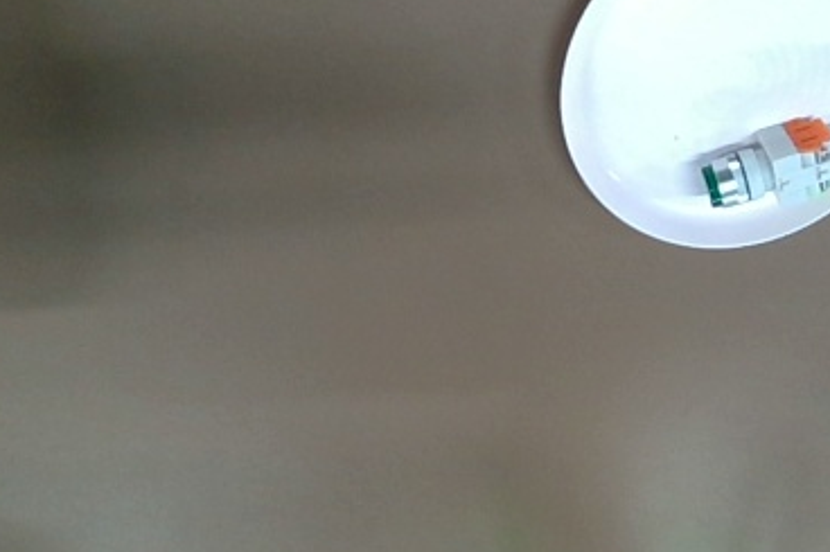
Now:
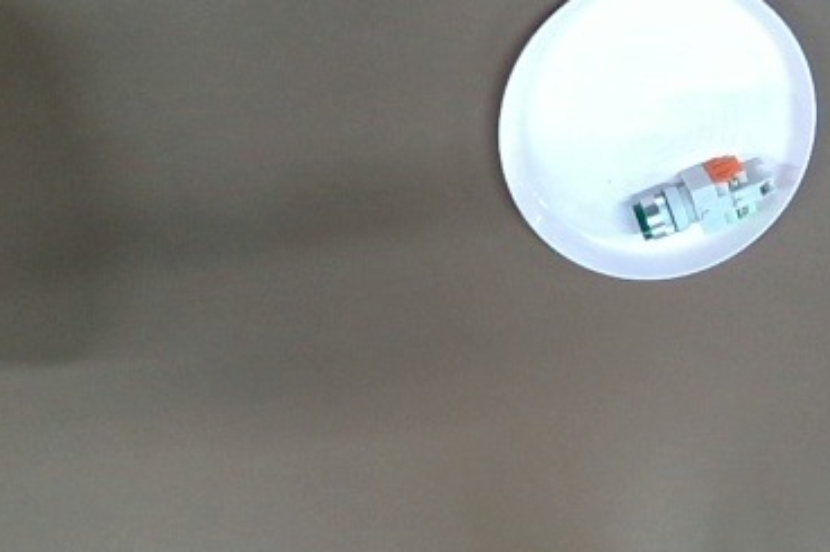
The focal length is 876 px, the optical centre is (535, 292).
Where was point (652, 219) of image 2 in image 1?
[725, 186]
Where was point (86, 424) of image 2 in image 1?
[79, 369]
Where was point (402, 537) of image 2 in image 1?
[418, 490]
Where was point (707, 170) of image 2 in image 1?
[789, 133]
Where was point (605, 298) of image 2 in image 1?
[658, 262]
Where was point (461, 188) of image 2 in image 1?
[510, 137]
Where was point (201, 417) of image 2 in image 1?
[207, 367]
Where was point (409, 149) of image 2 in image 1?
[455, 92]
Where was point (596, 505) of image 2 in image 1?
[623, 466]
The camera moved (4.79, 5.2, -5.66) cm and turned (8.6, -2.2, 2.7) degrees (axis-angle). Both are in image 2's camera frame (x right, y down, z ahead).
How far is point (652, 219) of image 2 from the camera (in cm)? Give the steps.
Match in image 1: (725, 186)
Lens distortion: small
Corrected for the turn = (725, 186) rotated by (-8.6, 2.2, -2.7) degrees = (757, 308)
Disparity in x = 757 − 652 = 105 px
Pixels from centre = 757 − 535 = 222 px
Depth = (focal length × move right − pixels from centre × move ahead) ÷ disparity = (876 × 4.79 − 222 × (-5.66)) ÷ 105 = (4196.04 − (-1256.52)) ÷ 105 = 5452.56 ÷ 105 = 51.9 cm
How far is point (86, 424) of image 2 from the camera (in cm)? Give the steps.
Match in image 1: (79, 369)
Lens distortion: small
Corrected for the turn = (79, 369) rotated by (-8.6, 2.2, -2.7) degrees = (117, 523)
Disparity in y = 523 − 424 = 99 px
Pixels from centre = 523 − 292 = 231 px
Depth = (focal length × move down − pixels from centre × move ahead) ÷ disparity = (876 × 5.2 − 231 × (-5.66)) ÷ 99 = (4555.2 − (-1307.46)) ÷ 99 = 5862.66 ÷ 99 = 59.2 cm
